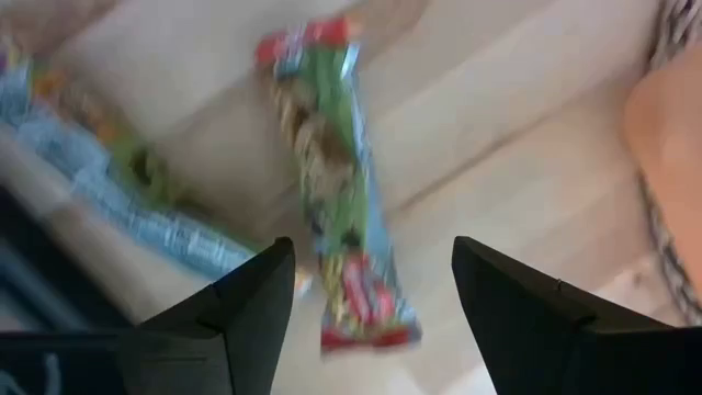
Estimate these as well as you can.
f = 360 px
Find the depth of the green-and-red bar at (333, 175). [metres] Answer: About 0.129 m.
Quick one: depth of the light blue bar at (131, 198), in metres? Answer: About 0.118 m.
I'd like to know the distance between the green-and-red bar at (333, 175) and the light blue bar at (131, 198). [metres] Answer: About 0.068 m.
